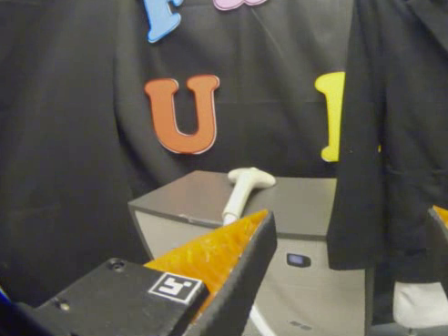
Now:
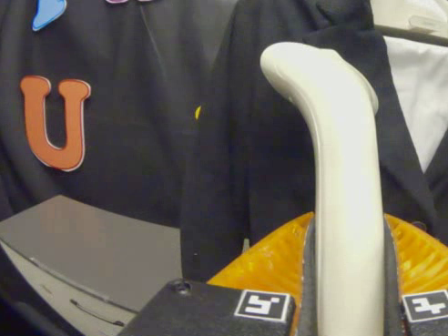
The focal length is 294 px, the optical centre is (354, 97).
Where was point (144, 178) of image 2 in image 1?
[276, 142]
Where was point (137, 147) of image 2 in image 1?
[269, 118]
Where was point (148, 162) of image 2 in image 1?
[280, 129]
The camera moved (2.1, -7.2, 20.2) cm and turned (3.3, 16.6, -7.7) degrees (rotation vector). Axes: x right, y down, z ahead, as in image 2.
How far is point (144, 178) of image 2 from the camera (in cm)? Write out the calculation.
Same point in image 1: (276, 142)
Lens distortion: too large to triangulate
Depth ~ 57.2 cm
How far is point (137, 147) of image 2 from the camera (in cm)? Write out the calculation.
Same point in image 1: (269, 118)
Lens distortion: too large to triangulate
Depth ~ 57.1 cm
